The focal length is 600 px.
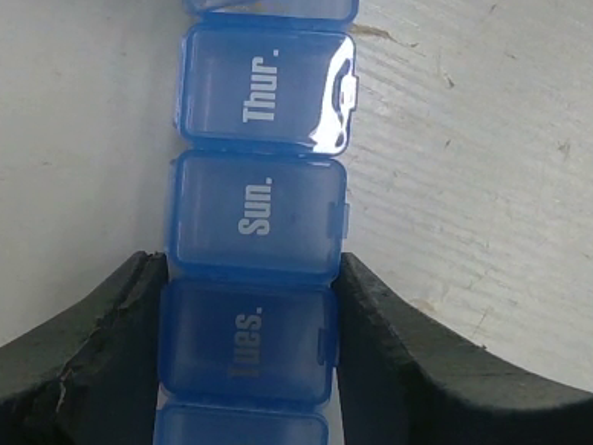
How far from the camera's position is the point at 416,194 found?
15.8 centimetres

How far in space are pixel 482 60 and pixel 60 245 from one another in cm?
12.1

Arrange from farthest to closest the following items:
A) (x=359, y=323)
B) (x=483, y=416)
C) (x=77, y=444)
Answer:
(x=359, y=323) → (x=77, y=444) → (x=483, y=416)

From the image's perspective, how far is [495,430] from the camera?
0.162 feet

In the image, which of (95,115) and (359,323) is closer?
(359,323)

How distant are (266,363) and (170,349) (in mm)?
22

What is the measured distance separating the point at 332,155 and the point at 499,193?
5.1 centimetres

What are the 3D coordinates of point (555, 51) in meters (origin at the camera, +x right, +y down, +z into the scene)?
(0.067, -0.045, 0.158)

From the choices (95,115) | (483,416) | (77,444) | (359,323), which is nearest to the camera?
(483,416)

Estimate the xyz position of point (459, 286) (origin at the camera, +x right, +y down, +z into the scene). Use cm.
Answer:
(4.2, 1.6, 15.9)

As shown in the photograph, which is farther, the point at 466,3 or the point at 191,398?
the point at 466,3

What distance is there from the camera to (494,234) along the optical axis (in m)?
0.159

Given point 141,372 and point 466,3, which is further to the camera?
point 466,3

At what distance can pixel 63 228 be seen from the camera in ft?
0.506

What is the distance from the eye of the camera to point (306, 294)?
13.5 cm

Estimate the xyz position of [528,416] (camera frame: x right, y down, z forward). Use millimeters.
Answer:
(16, 14, 44)

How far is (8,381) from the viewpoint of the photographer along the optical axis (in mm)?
69

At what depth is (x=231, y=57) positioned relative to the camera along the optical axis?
133 millimetres

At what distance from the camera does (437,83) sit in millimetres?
157

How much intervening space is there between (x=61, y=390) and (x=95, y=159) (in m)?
0.096

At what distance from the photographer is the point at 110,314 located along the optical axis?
9.9cm

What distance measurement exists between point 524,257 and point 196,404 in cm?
9.1

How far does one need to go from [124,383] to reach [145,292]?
0.87 inches
